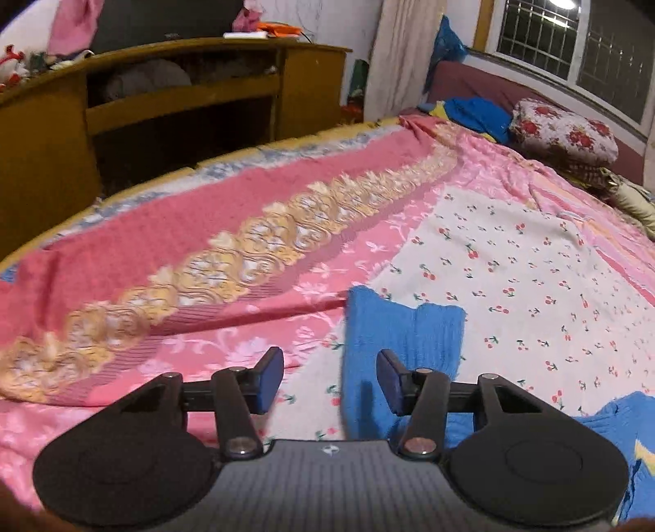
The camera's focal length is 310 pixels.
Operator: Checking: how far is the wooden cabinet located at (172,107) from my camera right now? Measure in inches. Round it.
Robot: 25 inches.
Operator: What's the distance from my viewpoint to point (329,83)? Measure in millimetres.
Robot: 1035 millimetres.
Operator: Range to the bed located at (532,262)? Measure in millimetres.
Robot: 316 millimetres.
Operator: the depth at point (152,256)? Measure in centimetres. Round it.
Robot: 26 centimetres.
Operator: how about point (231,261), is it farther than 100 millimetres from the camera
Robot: Yes.
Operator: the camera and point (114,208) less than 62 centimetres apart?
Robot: Yes.
